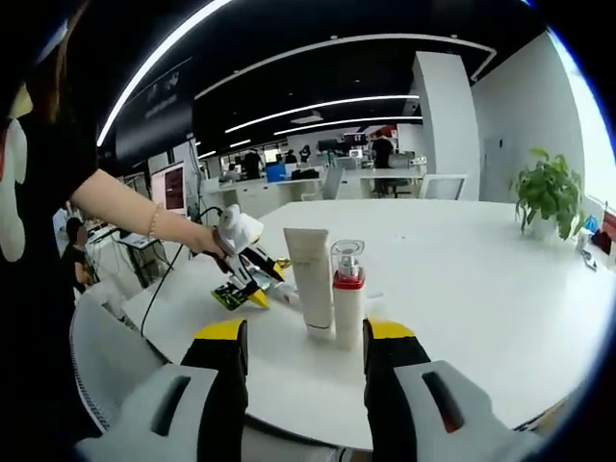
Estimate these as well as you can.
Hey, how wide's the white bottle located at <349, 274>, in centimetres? Around 3.8 centimetres
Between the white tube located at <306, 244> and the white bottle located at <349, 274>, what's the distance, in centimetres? Around 6.4 centimetres
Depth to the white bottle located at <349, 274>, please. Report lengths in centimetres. Around 23.4 centimetres
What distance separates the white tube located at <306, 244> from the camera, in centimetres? Around 25.2 centimetres
